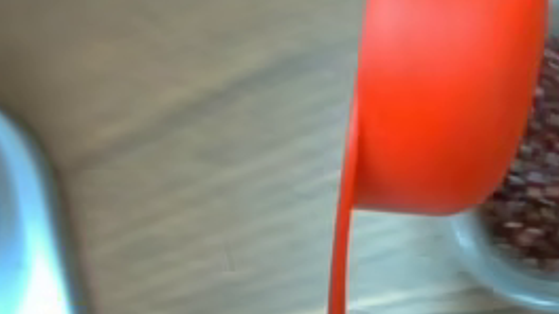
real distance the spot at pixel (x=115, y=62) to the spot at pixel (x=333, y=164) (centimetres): 12.3
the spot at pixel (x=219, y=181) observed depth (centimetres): 33.5
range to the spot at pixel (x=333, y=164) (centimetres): 32.0
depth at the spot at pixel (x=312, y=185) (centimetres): 32.2
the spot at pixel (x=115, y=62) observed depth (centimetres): 35.6
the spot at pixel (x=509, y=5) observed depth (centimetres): 10.8
